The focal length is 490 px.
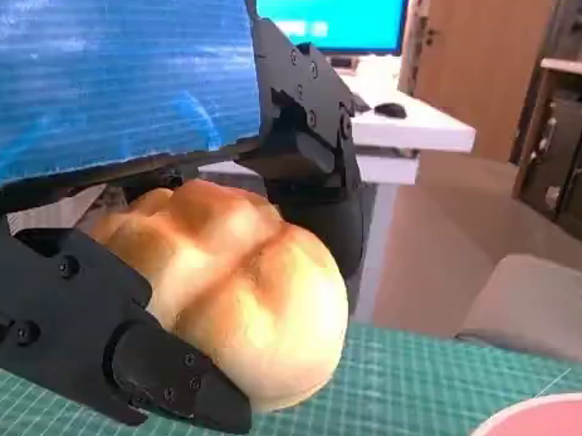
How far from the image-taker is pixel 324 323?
11.4cm

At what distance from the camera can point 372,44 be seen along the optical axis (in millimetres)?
1233

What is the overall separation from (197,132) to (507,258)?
1.35 m

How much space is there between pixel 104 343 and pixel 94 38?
0.05 m

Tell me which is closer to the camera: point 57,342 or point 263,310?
point 57,342

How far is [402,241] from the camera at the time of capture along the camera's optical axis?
8.477 feet

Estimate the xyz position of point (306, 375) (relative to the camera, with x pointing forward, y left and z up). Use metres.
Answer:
(0.112, -0.003, -0.036)

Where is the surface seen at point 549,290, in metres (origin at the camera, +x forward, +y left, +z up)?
(1.134, -0.578, -0.164)

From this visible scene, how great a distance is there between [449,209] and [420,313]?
4.630 ft

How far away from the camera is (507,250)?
261.9cm

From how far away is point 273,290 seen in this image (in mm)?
110

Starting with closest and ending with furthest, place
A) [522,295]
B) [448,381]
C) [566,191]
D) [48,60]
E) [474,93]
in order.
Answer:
[48,60] → [448,381] → [522,295] → [566,191] → [474,93]

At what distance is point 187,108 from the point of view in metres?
0.08

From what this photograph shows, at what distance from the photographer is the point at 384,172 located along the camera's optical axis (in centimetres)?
115.4

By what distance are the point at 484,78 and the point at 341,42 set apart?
9.349 ft

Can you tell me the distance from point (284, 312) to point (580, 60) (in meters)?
3.69

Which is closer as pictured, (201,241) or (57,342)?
(57,342)

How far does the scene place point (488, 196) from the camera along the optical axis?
11.556ft

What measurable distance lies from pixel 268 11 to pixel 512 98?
116.66 inches

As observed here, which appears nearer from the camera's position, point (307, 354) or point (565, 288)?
point (307, 354)

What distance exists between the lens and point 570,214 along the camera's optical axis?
2.86 m

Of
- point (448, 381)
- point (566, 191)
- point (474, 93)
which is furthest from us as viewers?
point (474, 93)

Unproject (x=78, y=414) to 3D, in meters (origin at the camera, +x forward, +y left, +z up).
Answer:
(0.283, 0.127, -0.117)
